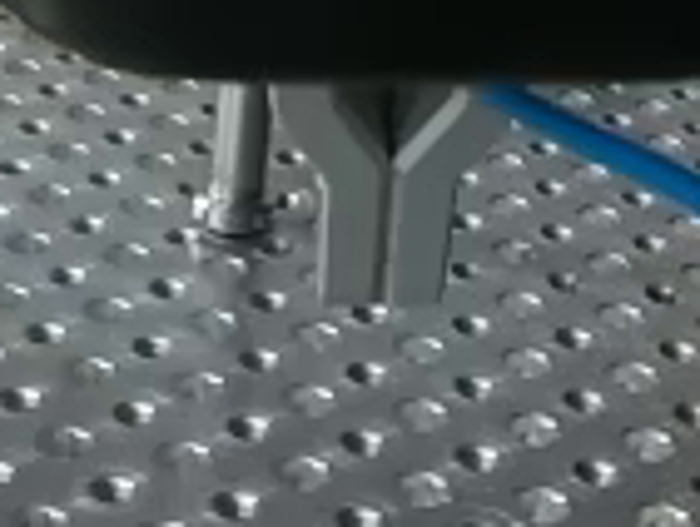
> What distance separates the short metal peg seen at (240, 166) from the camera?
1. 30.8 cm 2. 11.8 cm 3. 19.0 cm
1.
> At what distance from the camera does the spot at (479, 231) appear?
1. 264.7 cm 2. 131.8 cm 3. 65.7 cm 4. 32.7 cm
4.
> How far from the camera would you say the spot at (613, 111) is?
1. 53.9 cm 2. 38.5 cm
2.
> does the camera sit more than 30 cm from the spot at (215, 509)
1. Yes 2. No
2.
